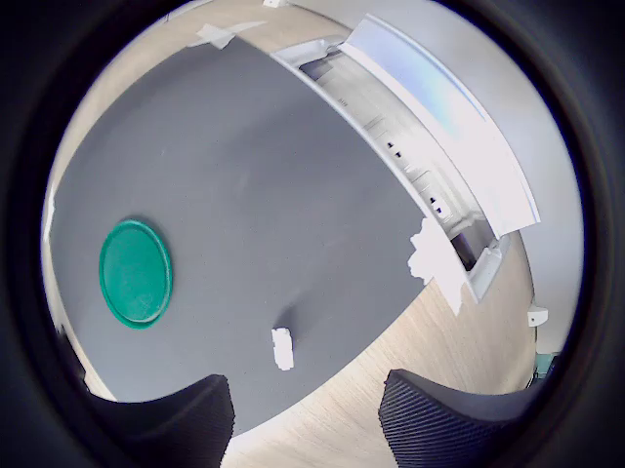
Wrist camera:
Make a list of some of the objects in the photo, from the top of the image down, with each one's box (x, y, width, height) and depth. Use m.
gray mat: [51, 39, 372, 394]; 0.199 m
white tape: [407, 217, 60, 99]; 0.224 m
green round plate: [100, 219, 72, 110]; 0.165 m

